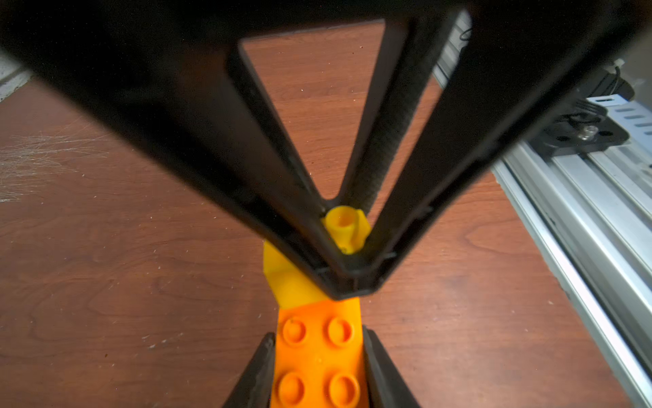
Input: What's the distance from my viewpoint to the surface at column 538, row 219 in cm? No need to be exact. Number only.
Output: 18
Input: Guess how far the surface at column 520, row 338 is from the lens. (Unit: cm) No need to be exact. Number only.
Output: 13
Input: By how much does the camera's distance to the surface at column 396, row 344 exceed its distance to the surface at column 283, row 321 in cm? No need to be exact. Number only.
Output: 5
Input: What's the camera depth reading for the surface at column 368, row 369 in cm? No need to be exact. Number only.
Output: 7
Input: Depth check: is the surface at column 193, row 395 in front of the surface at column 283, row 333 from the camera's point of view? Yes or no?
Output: no
